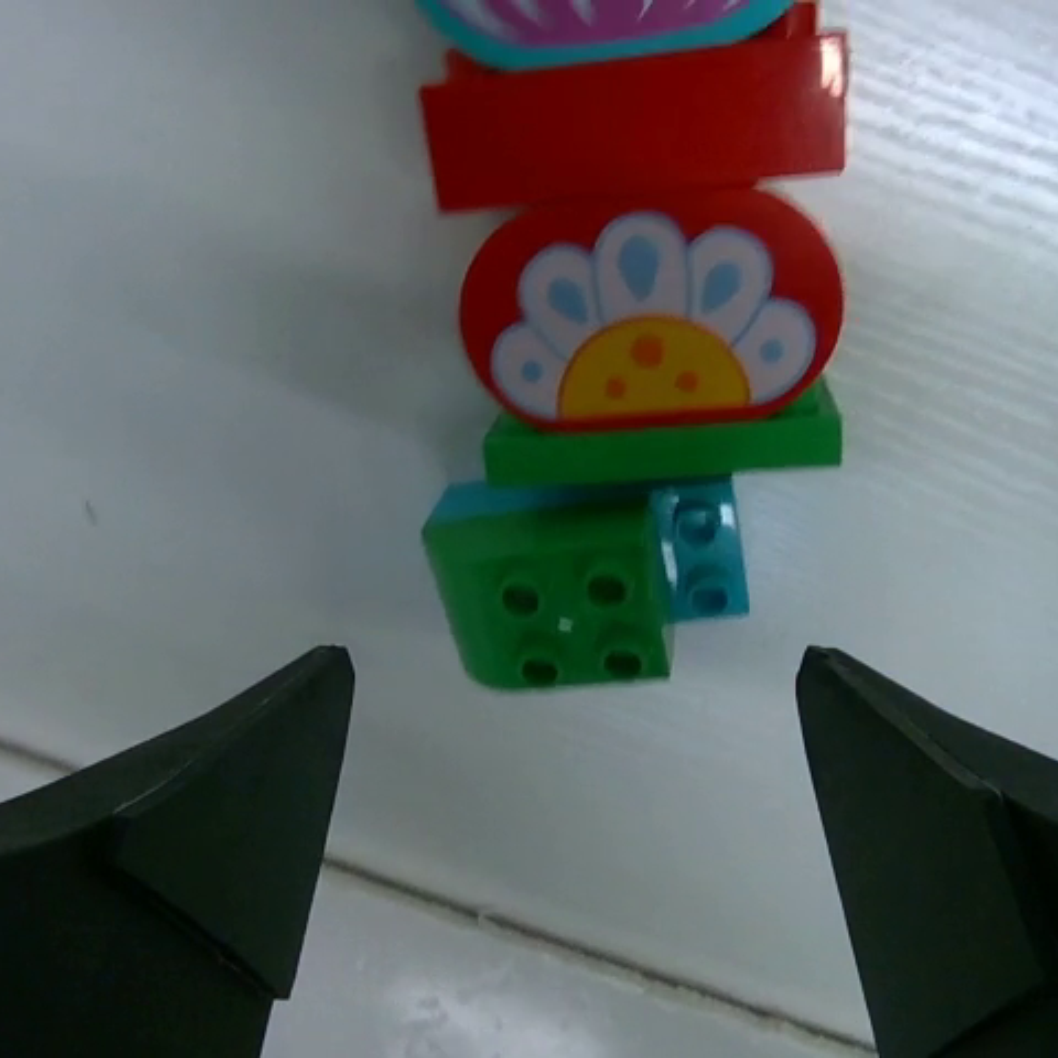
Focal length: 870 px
Query: Which direction, right or left, should a viewer glance to move from the green block at [556, 600] over to the green brick at [801, 435] in this picture?
Result: right
Query: With x set to the green brick at [801, 435]'s center column, would img[:, :x] contain the green block at [556, 600]'s center?
Result: yes
